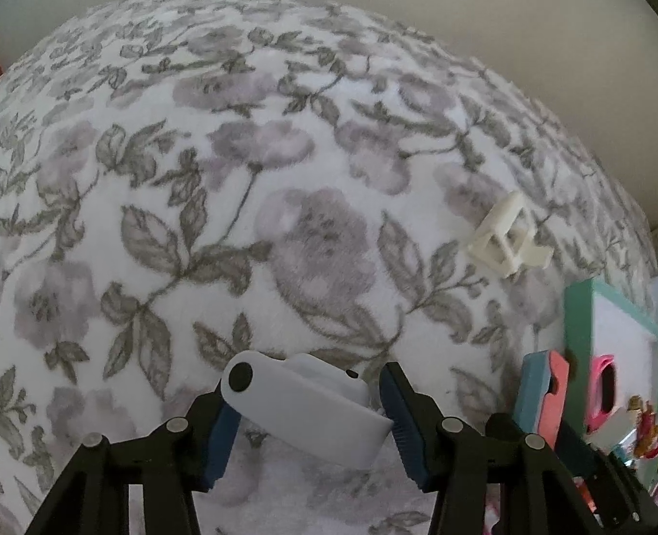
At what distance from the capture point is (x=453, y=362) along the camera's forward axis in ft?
0.494

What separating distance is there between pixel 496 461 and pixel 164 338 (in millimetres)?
145

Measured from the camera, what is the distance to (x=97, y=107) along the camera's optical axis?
6.64 inches

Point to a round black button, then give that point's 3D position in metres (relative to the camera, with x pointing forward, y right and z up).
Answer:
[241,377], at (0.081, -0.026, -0.032)

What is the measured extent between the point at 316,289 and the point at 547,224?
0.213 meters

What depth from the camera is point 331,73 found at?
0.668 ft

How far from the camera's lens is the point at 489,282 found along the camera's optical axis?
6.86 inches

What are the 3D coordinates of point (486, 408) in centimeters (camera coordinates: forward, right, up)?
(14.5, 9.6, -8.1)

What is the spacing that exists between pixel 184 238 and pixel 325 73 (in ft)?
0.558

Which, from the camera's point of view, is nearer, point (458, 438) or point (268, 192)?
point (458, 438)

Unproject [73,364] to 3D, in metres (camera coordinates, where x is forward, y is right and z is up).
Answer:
(0.108, -0.136, -0.049)

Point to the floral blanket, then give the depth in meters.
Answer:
[158, 212], 0.147 meters

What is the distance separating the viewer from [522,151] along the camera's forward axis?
0.750 feet

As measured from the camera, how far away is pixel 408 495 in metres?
0.120

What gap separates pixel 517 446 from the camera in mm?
63

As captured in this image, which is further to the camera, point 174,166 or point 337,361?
point 174,166

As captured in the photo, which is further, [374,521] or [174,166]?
[174,166]

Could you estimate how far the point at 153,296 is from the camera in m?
0.131

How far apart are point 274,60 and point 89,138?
0.169m
